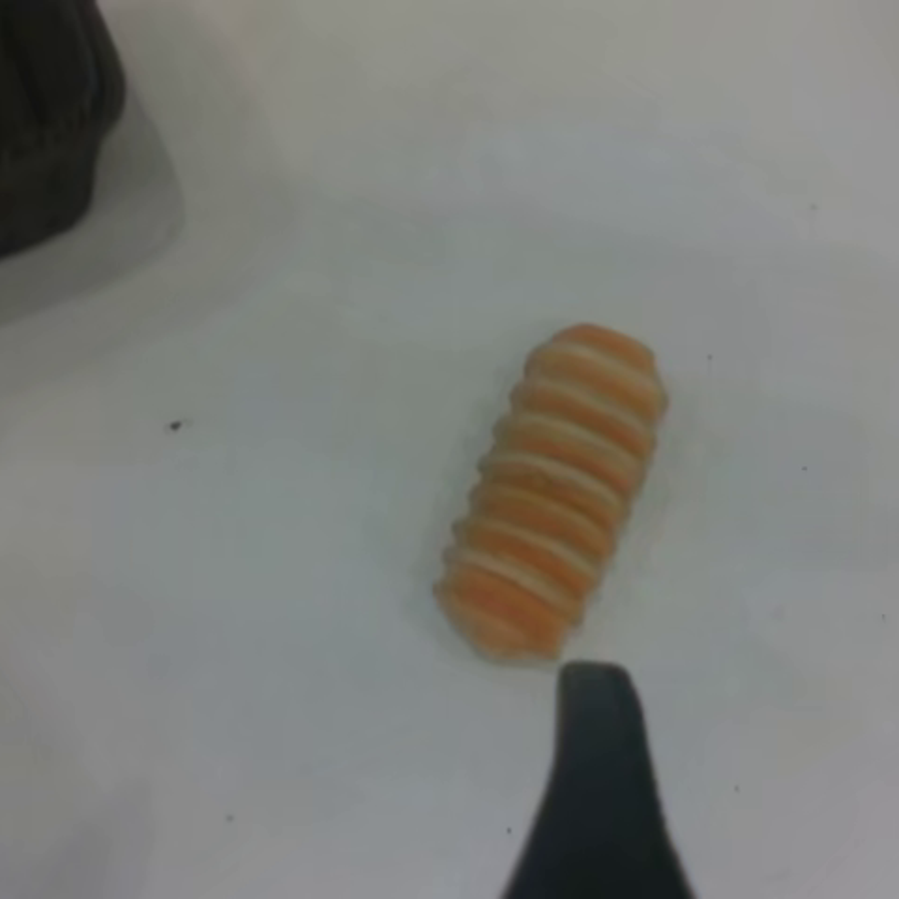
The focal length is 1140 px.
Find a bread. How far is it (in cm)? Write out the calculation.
Position in the image: (555, 491)
Opposite edges: (484, 653), (621, 334)
Size in the image = √((621 − 484)² + (653 − 334)²) = 347 px
True size ≈ 14.7 cm
Depth = focal length × true size ÷ size in the image = 1140 × 14.7 ÷ 347 = 48.3 cm
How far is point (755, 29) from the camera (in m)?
0.581
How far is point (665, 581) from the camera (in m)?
0.466
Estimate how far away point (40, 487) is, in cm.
49.9
